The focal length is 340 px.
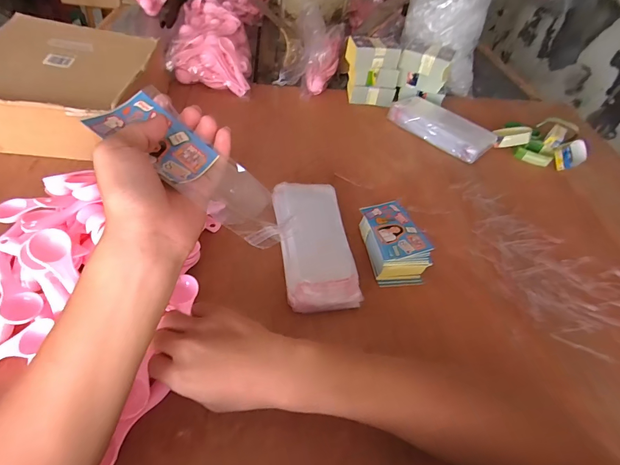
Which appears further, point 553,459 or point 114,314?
point 553,459

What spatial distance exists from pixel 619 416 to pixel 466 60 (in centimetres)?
71.2

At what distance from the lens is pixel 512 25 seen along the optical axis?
2.025 metres

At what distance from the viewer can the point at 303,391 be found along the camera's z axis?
0.872 feet

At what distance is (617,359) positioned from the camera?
1.380ft

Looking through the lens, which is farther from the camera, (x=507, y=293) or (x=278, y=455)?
(x=507, y=293)

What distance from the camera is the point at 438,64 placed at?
2.276ft

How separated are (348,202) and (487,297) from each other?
23.3 cm

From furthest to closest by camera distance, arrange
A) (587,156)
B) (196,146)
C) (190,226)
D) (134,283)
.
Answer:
(587,156)
(196,146)
(190,226)
(134,283)

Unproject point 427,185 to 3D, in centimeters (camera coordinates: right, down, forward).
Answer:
(20.4, -8.1, 60.6)

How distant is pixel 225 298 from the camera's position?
0.406 meters

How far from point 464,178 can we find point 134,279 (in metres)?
0.582

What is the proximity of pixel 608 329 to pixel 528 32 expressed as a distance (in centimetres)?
196.9

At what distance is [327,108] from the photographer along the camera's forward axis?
2.402 ft

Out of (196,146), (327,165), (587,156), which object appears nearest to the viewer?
(196,146)

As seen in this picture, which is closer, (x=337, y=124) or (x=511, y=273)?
(x=511, y=273)

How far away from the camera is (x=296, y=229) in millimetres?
460

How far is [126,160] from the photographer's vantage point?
21.5 centimetres

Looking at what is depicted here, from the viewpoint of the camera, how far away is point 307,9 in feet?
2.577

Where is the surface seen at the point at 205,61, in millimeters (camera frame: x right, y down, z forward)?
(-217, -354, 697)

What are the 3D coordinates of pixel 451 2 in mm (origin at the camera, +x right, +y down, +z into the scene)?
(274, -449, 681)

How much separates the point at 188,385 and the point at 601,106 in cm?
170.8

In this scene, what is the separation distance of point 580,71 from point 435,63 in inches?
46.34
